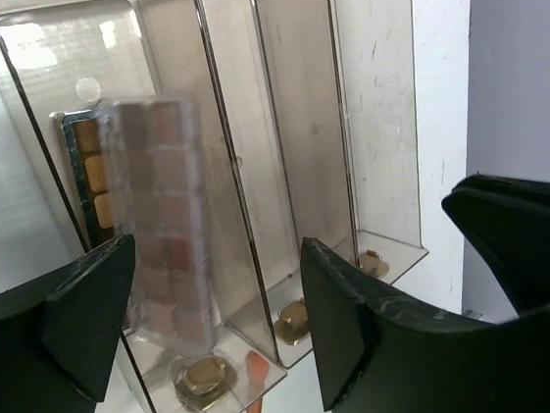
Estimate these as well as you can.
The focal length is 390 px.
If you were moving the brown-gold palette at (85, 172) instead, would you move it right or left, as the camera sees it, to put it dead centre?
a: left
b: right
b

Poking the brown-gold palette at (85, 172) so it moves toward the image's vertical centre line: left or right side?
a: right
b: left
b

